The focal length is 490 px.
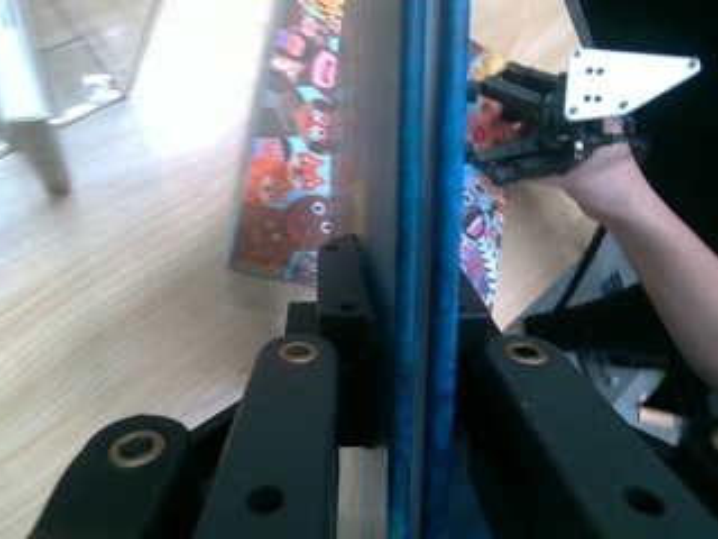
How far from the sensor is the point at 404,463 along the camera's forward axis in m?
0.07

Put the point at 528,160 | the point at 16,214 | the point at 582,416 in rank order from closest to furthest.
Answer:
the point at 582,416
the point at 16,214
the point at 528,160

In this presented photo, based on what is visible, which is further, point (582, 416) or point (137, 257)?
point (137, 257)

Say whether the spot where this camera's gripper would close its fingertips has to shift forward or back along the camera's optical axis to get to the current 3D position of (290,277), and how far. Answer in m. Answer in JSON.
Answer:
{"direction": "forward", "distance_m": 0.250}

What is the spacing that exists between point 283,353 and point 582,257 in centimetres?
56.8

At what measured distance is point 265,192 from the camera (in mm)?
356

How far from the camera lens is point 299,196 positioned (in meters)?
0.37

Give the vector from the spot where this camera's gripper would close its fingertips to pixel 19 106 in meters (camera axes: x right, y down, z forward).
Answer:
(-0.131, -0.063, 0.062)

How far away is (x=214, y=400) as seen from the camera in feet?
1.14

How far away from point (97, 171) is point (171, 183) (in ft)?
0.16

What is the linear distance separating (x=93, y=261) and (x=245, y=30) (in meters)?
0.21

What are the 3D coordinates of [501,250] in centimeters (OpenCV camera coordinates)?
(14.5, -2.0, 50.9)

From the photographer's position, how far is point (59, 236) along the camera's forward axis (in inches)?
11.90

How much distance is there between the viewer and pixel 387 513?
7.7cm

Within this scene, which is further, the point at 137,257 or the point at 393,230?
the point at 137,257

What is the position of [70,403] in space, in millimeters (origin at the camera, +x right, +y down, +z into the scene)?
(-186, 86, 301)

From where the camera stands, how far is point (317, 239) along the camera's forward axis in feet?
1.23

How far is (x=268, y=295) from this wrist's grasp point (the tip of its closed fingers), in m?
0.27

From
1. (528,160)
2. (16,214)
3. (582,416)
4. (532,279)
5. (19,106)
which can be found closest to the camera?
(582,416)

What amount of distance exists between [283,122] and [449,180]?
321 mm

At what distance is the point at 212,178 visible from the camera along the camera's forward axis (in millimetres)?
356

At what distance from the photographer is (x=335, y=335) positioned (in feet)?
0.28

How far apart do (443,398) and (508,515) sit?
0.02 metres

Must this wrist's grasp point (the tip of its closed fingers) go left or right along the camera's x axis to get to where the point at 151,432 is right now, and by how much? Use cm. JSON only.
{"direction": "left", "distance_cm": 3.0}

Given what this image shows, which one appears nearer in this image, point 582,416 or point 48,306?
point 582,416

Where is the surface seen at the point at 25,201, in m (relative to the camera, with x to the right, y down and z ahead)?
(-0.210, -0.043, 0.293)

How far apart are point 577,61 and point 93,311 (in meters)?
0.37
